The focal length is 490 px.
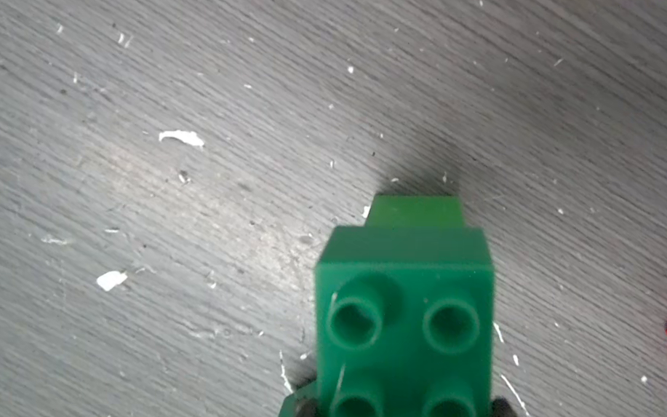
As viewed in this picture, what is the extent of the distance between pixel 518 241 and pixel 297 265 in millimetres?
82

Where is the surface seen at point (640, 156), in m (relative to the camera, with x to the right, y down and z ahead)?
(0.109, -0.017, 0.158)

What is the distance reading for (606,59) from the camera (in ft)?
0.495

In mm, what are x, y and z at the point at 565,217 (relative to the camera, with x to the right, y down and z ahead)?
(85, 3, 169)

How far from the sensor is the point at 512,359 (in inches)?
7.40

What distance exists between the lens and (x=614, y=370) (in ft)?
0.597

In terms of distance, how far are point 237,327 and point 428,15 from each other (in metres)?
0.131

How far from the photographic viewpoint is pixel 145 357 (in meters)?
0.214

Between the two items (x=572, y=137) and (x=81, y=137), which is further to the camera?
(x=81, y=137)

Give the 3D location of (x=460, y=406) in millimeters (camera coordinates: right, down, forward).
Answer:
(22, 31, 87)

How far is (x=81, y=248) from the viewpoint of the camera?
0.205 meters

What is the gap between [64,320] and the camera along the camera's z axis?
0.705 feet

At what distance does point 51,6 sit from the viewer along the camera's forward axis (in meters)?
0.180

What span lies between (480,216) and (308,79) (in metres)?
0.077

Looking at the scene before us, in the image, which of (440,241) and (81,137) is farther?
(81,137)

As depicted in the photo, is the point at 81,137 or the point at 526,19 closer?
the point at 526,19

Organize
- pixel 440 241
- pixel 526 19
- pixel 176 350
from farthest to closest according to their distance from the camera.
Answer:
pixel 176 350 > pixel 526 19 > pixel 440 241

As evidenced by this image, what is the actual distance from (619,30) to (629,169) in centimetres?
4.6

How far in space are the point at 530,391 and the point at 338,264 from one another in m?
0.143

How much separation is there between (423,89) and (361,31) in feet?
0.093

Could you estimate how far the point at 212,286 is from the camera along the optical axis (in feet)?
0.657

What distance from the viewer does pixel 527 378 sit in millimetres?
189

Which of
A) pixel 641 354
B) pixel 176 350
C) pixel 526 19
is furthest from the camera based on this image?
pixel 176 350
